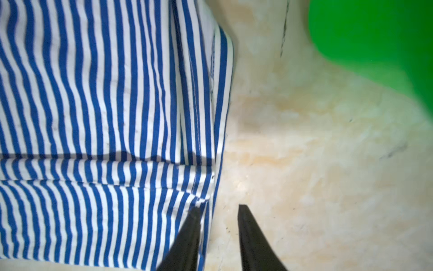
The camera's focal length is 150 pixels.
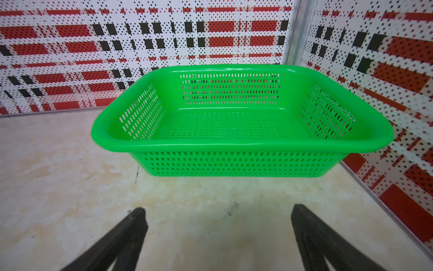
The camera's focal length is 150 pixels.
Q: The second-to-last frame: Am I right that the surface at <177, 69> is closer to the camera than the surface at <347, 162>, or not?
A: Yes
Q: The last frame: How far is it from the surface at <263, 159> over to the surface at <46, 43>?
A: About 562 mm
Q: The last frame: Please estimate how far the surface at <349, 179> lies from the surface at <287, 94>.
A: About 205 mm
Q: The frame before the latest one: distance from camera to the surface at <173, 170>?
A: About 138 mm
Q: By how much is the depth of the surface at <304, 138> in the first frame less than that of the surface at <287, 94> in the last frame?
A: 224 mm
